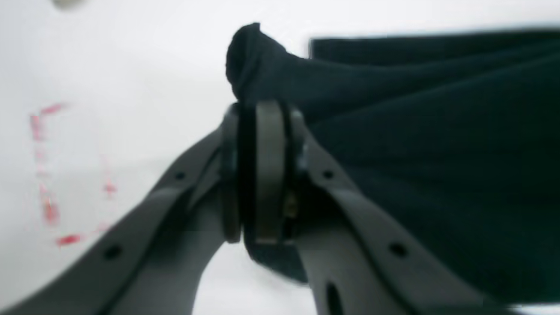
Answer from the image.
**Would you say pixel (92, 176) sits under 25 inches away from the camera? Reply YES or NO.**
YES

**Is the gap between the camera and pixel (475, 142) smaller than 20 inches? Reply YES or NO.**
YES

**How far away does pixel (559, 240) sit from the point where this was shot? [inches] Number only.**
8.7

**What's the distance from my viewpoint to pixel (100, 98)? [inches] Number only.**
13.9

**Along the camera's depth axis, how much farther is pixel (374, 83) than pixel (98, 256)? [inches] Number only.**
7.4

